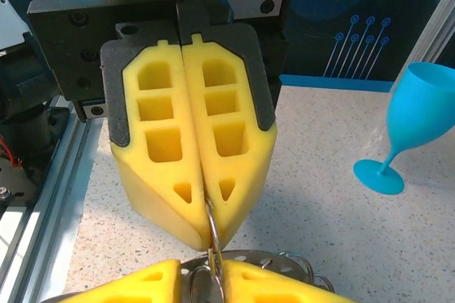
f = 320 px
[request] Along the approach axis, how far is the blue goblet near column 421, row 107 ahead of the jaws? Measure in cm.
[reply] Around 28.8 centimeters.
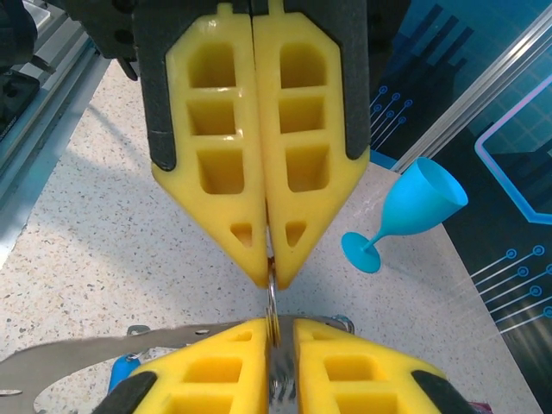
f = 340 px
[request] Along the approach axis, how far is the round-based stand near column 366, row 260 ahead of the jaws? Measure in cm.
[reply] Around 36.2 centimeters.
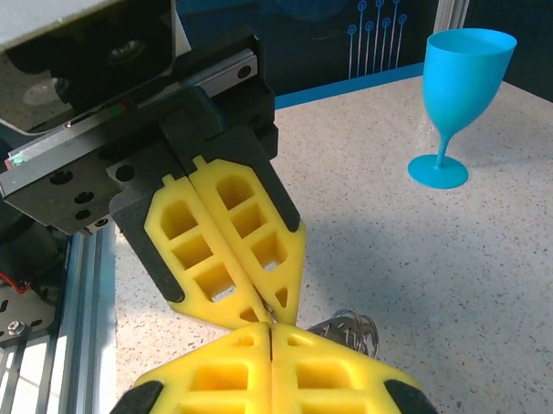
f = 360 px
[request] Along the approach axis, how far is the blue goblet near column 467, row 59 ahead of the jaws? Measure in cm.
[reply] Around 30.0 centimeters.
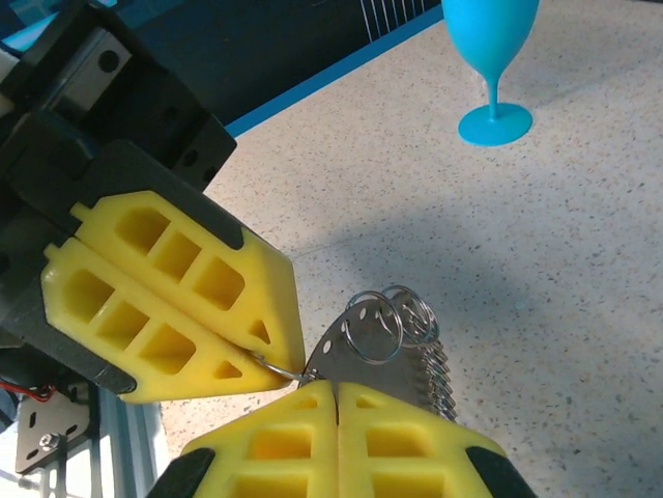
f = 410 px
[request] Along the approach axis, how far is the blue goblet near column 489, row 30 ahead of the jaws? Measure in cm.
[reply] Around 31.2 centimeters.
